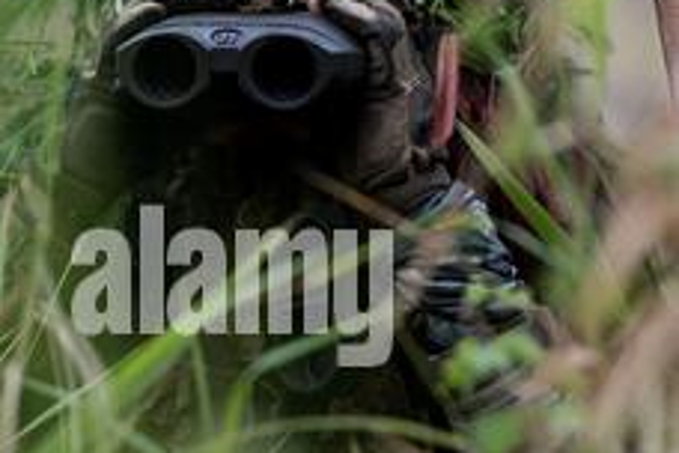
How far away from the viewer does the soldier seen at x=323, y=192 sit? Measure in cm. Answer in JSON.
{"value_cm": 218.9}
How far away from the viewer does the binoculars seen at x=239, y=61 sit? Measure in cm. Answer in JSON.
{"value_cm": 209.2}
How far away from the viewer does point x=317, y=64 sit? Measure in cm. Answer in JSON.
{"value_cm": 209.6}
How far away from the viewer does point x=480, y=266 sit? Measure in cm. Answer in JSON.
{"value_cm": 212.4}
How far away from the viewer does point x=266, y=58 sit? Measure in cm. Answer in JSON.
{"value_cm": 210.7}
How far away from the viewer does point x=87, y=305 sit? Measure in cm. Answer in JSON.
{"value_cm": 224.0}
